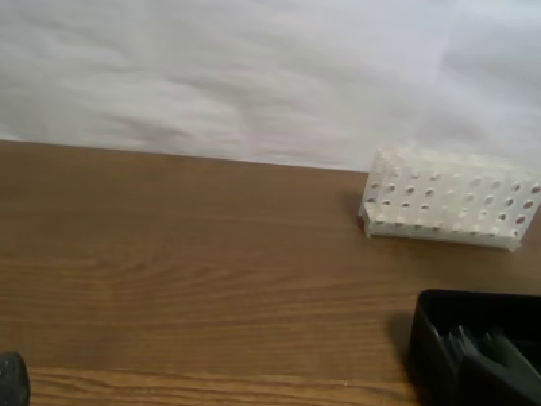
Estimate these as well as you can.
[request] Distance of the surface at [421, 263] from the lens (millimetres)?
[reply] 467
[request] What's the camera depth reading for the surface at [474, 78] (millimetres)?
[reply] 612
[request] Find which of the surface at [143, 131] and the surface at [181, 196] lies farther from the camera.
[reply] surface at [143, 131]
